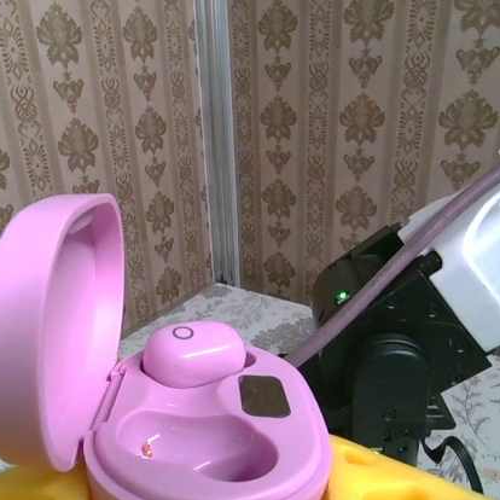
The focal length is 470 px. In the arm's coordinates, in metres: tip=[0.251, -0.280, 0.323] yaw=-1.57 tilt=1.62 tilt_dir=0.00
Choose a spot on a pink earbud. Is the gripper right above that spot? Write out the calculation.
Pink earbud: pixel (189, 355)
Going straight down, the gripper lands at: (206, 462)
Error right in the picture ~ -0.001 m
Error up in the picture ~ 0.004 m
Picture right, in the arm's axes = (cos(yaw), sin(yaw)) = (cos(-1.57), sin(-1.57)) = (0.001, -1.000)
Picture up, in the arm's axes = (-sin(yaw), cos(yaw)) = (1.000, 0.001)
Move = error right * picture right + error up * picture up = -0.001 * (0.001, -1.000) + 0.004 * (1.000, 0.001) = (0.004, 0.001) m
New position = tip + move = (0.251, -0.280) + (0.004, 0.001) = (0.255, -0.279) m
Length of the move = sqrt(0.004**2 + 0.001**2) = 0.004 m
Lined up (within 0.02 m)? 0.004 < 0.02, so yes
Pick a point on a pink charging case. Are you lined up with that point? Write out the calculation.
Pink charging case: pixel (199, 437)
Going straight down, the gripper lands at: (206, 462)
Error right in the picture ~ 0.000 m
Error up in the picture ~ -0.010 m (measured parallel to the ground, though from here the point appears above the landing spot)
Picture right, in the arm's axes = (cos(yaw), sin(yaw)) = (cos(-1.57), sin(-1.57)) = (0.001, -1.000)
Picture up, in the arm's axes = (-sin(yaw), cos(yaw)) = (1.000, 0.001)
Move = error right * picture right + error up * picture up = 0.000 * (0.001, -1.000) + (-0.010) * (1.000, 0.001) = (-0.010, 0.000) m
New position = tip + move = (0.251, -0.280) + (-0.010, 0.000) = (0.241, -0.280) m
Length of the move = sqrt((-0.010)**2 + 0.000**2) = 0.010 m
Lined up (within 0.02 m)? 0.010 < 0.02, so yes
